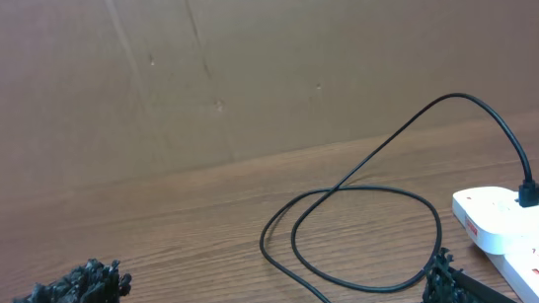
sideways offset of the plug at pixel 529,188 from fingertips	21.5cm right.
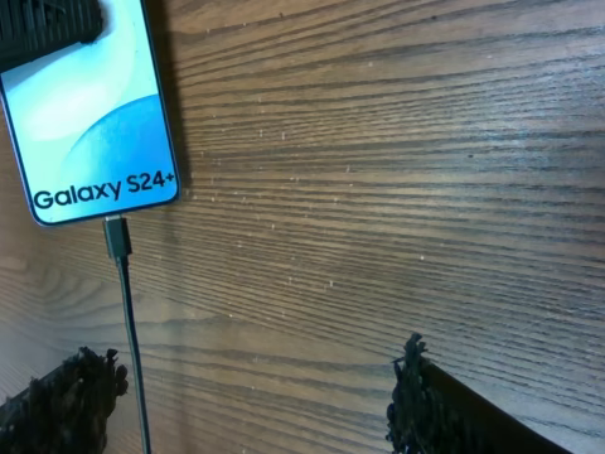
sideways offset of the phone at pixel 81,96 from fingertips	8.9cm left.
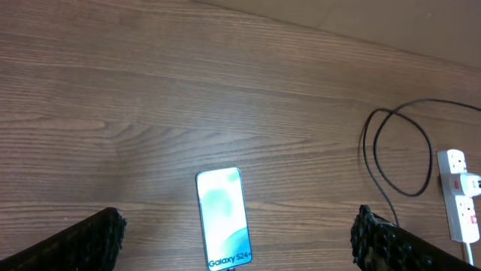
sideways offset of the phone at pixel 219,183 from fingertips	3.6cm left.
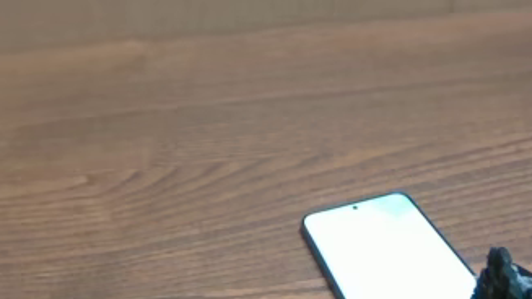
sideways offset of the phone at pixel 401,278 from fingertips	9.5cm right.
